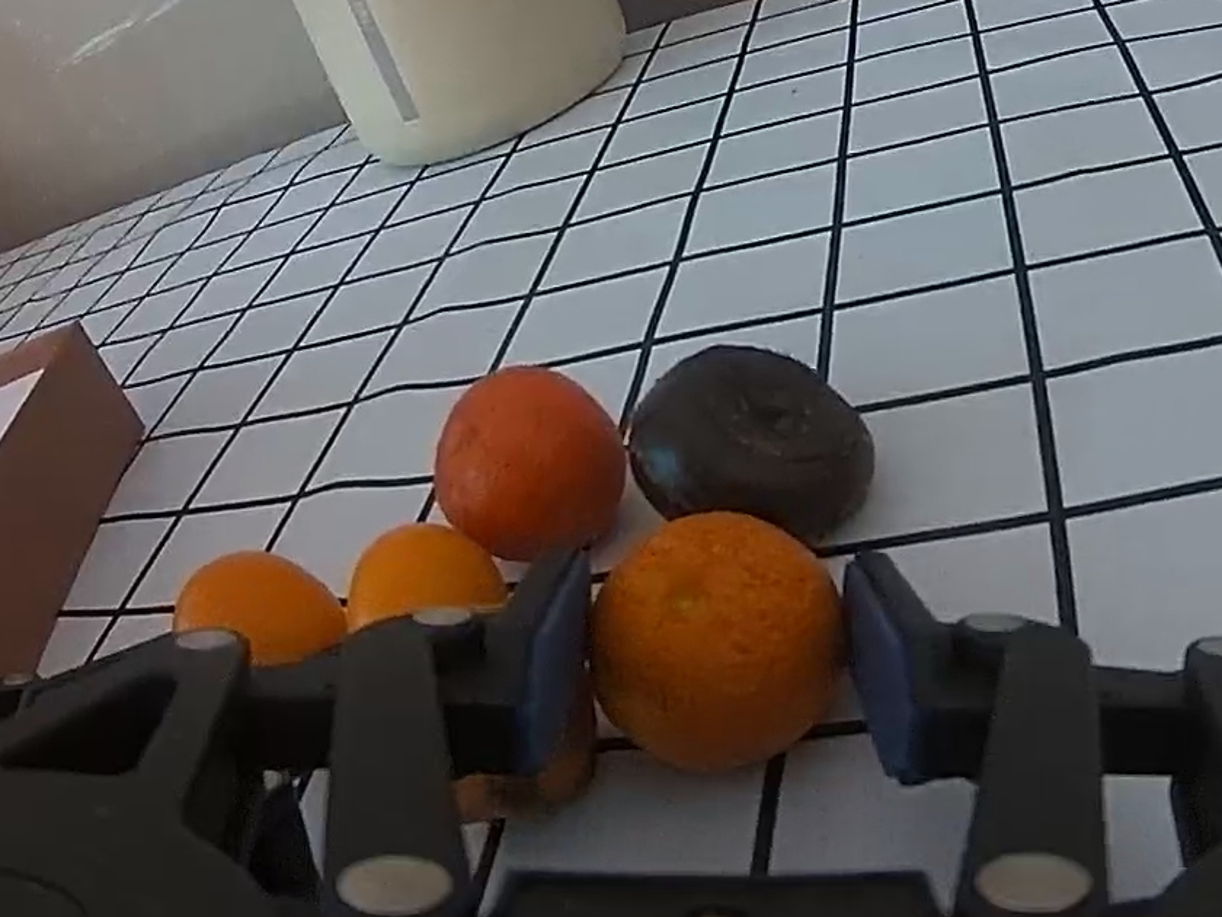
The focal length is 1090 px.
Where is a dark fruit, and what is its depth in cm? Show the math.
Location: (741, 431)
Edge pixels: (632, 419), (873, 460)
Size in the image = sqrt((873 - 632)^2 + (460 - 419)^2) = 244 px
Actual size: about 4.4 cm
Distance from the camera = focal length * actual size / size in the image = 1090 * 4.4 / 244 = 19.7 cm
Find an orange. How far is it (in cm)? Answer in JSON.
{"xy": [716, 628], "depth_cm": 12.6}
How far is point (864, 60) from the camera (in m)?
0.39
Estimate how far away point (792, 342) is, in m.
0.26
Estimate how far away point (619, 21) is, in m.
0.47
